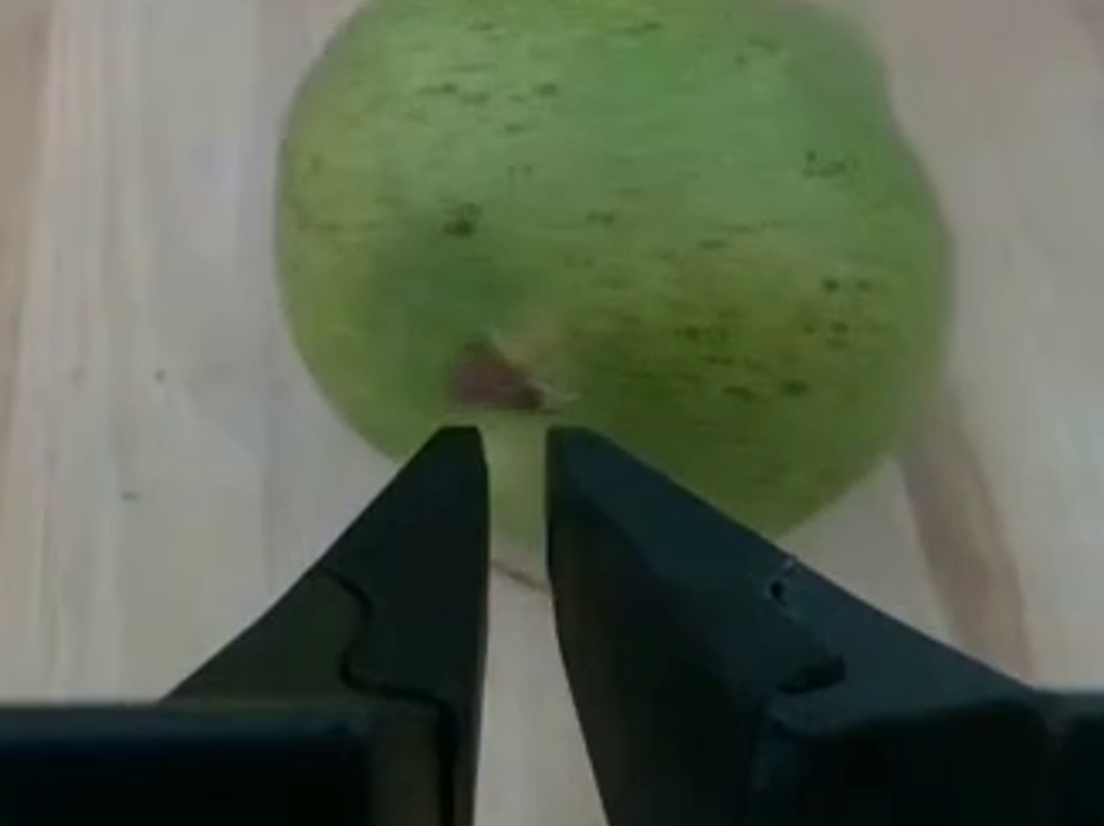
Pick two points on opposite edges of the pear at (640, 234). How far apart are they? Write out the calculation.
Physical size ≈ 7.1 cm
Opposite edges: (281, 296), (929, 186)
Apparent size = √((929 − 281)² + (296 − 186)²) = 657 px
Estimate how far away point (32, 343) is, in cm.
19.6
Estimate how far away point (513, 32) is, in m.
0.117
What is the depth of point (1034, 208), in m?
0.167
